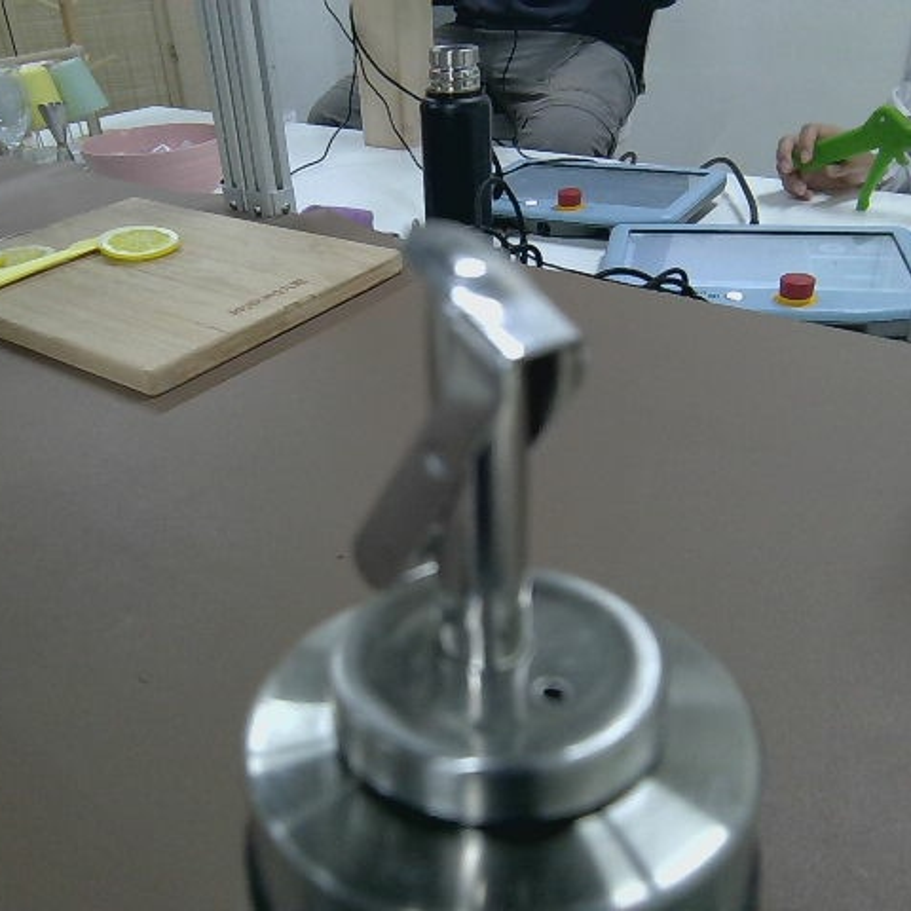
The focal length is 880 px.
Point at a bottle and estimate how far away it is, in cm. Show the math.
Position in the image: (454, 109)
Opposite edges: (422, 135), (490, 135)
Size in the image = 490 - 422 = 68 px
Physical size ~ 6.7 cm
Distance = focal length * physical size / size in the image = 880 * 6.7 / 68 = 86.7 cm
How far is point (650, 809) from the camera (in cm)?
18.0
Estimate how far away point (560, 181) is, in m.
1.123
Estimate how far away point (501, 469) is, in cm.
16.7
